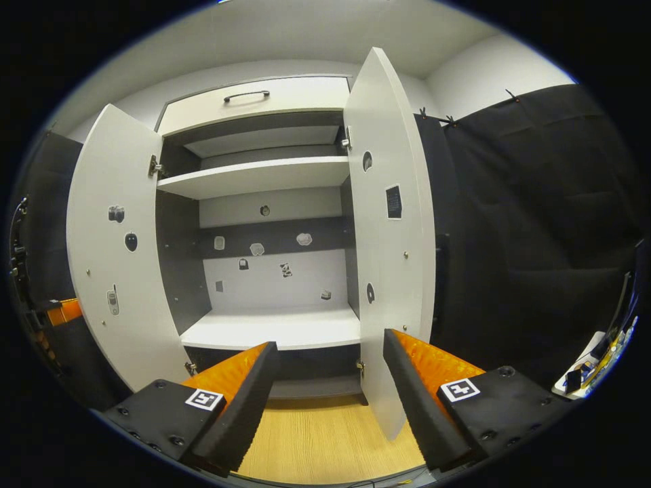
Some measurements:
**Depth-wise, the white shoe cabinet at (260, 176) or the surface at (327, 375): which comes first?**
the white shoe cabinet at (260, 176)

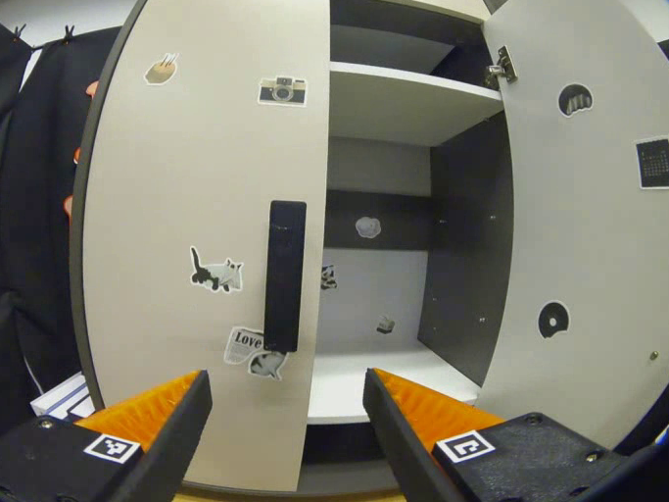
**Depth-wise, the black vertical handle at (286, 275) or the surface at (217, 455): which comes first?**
the black vertical handle at (286, 275)

